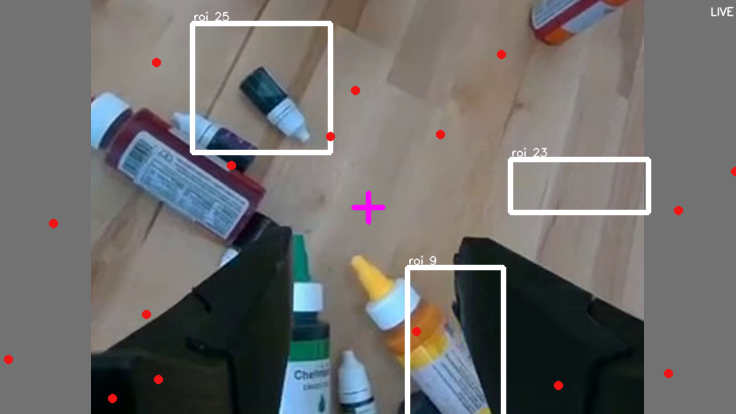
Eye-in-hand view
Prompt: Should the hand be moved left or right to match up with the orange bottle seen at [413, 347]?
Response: That's right.

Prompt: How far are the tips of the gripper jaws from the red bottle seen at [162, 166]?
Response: I estimate 6.7 inches.

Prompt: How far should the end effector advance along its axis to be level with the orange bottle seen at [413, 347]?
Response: 4.9 inches ahead.

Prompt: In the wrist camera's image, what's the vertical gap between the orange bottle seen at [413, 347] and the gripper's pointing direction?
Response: 5.0 inches down in the tool frame.

